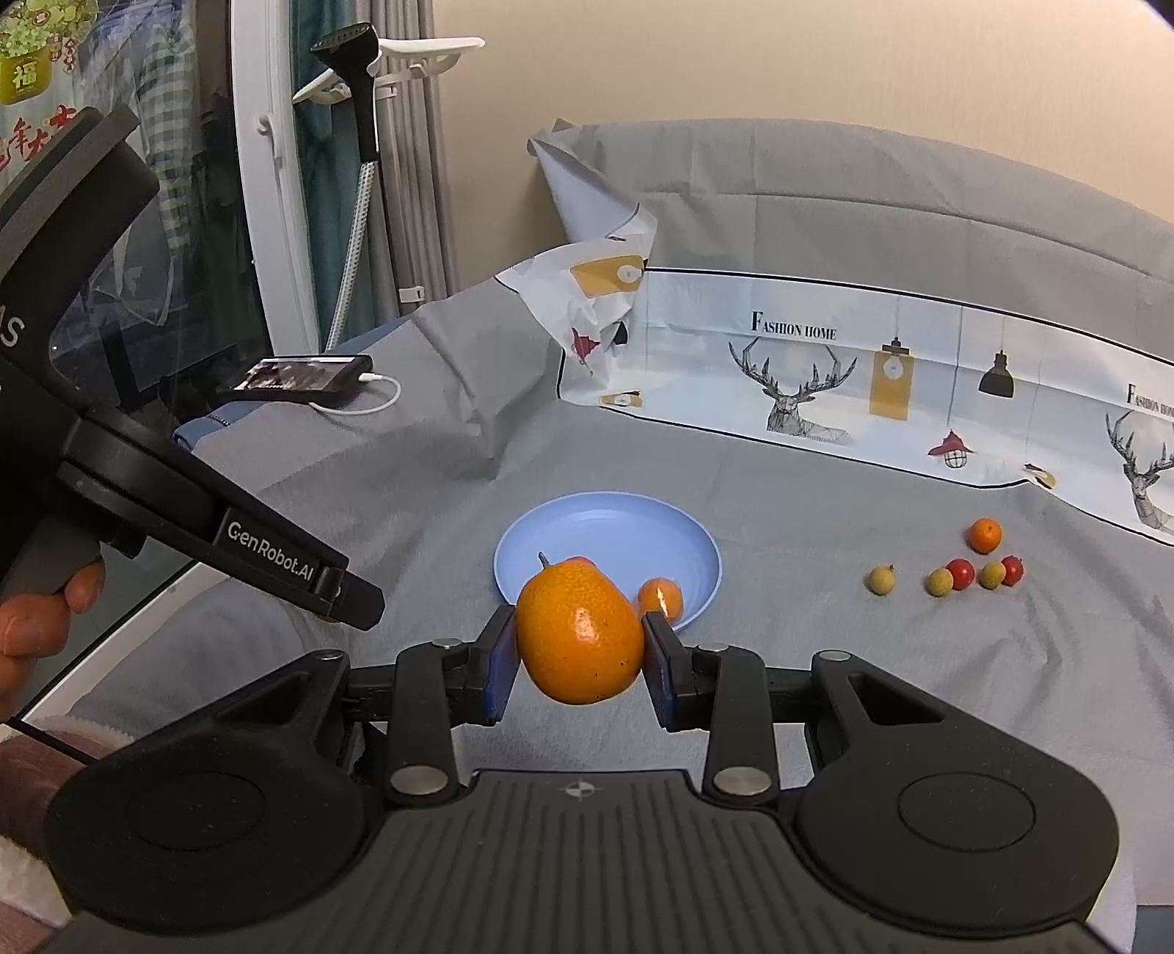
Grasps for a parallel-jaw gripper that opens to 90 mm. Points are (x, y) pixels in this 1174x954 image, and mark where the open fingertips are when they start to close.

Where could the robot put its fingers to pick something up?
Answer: [[936, 564], [962, 595]]

